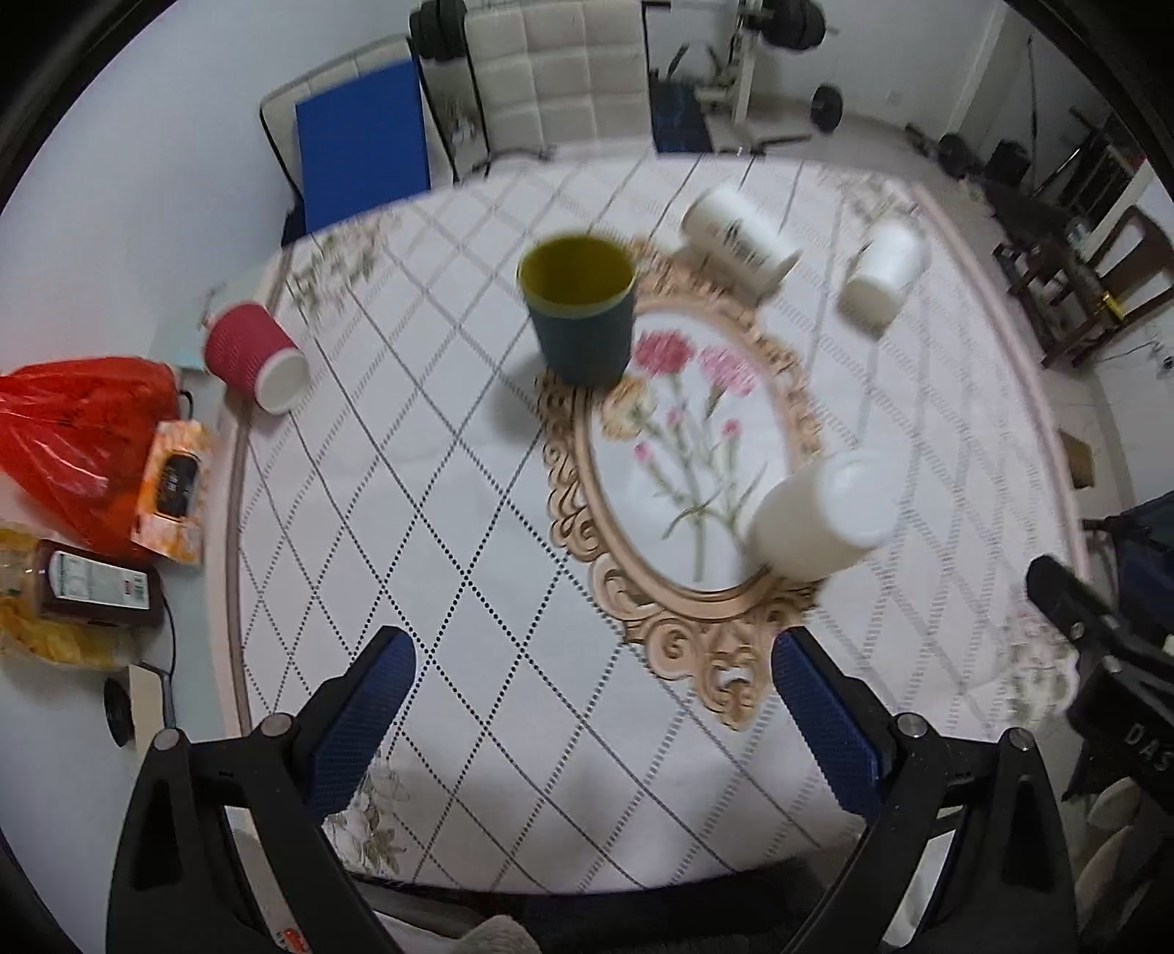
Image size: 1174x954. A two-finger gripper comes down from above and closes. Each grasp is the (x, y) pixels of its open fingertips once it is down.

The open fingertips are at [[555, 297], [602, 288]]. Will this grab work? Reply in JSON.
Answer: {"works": false, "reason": "too_narrow"}

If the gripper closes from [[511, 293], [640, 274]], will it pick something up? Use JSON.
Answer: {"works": true}

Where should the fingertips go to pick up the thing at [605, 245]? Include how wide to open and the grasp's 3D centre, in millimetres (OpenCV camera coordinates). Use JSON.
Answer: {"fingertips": [[512, 309], [647, 291]], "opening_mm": 90, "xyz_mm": [-7, -131, 275]}

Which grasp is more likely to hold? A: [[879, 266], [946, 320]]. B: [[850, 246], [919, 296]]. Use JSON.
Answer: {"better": "B", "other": "finger_hits_object"}

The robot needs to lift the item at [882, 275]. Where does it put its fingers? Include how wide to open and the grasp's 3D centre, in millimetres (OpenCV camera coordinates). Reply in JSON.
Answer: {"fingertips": [[850, 245], [919, 297]], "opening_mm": 84, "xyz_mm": [280, -217, 320]}

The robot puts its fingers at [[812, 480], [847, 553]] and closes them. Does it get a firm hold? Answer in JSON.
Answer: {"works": false, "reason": "too_narrow"}

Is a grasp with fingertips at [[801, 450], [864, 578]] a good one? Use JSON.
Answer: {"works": true}

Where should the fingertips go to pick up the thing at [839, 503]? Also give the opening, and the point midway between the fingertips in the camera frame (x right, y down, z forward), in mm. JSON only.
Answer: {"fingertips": [[798, 454], [856, 581]], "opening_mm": 87, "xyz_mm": [145, 11, 247]}

